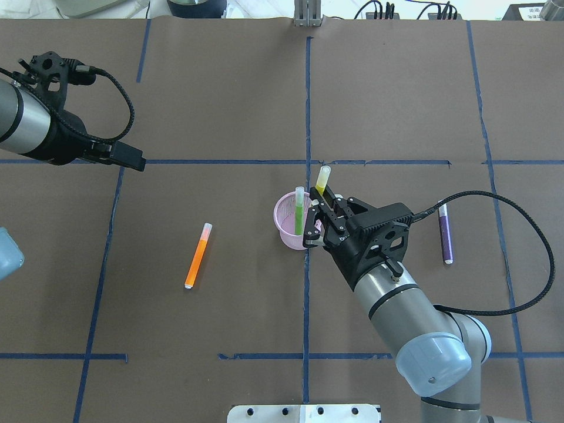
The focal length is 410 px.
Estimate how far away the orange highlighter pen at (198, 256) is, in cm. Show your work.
Opposite edges: (187, 289), (209, 222)
True size ≈ 13.7 cm
Size in the image = √((209 - 187)² + (289 - 222)²) = 71 px
Distance from the camera = focal length × true size / size in the image = 410 × 13.7 / 71 = 79.1 cm
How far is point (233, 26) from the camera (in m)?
1.028
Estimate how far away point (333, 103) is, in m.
0.952
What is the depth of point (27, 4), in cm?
118.8
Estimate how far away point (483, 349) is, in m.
0.548
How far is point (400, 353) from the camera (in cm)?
46.6
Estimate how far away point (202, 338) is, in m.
0.765
